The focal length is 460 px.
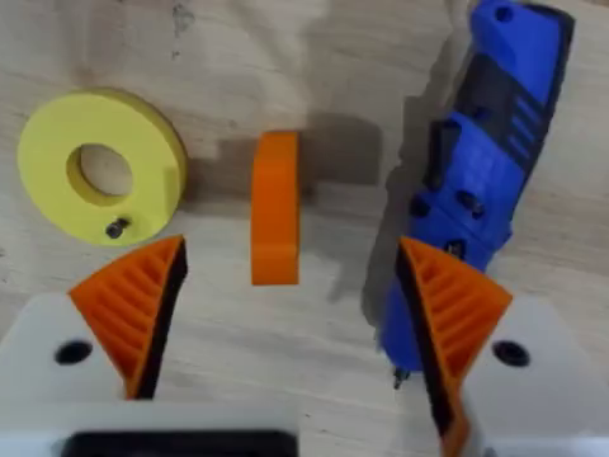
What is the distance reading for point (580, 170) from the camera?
10.46 inches

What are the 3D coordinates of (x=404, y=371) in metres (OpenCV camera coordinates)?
(0.062, 0.089, 0.294)

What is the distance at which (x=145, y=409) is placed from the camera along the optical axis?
0.428 feet

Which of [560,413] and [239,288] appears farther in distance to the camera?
[239,288]

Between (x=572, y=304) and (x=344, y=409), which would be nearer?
(x=572, y=304)

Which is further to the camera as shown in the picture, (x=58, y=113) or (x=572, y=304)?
(x=572, y=304)

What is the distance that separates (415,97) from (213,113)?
0.353ft

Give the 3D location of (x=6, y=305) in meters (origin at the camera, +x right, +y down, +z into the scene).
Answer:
(-0.205, 0.053, 0.309)

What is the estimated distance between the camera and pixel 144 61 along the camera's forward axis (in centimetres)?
23.5

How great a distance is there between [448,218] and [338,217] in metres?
0.07

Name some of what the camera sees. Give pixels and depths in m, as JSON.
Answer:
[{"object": "blue screwdriver", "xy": [492, 166], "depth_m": 0.224}, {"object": "yellow disc", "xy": [103, 166], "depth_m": 0.260}]

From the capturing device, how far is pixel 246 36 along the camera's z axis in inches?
9.06

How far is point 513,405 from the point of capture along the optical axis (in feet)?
0.35

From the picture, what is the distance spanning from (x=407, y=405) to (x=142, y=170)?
0.839 feet

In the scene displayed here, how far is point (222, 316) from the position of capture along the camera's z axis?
31.4cm

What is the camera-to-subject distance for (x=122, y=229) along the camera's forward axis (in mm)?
255

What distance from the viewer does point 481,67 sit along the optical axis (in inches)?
8.30
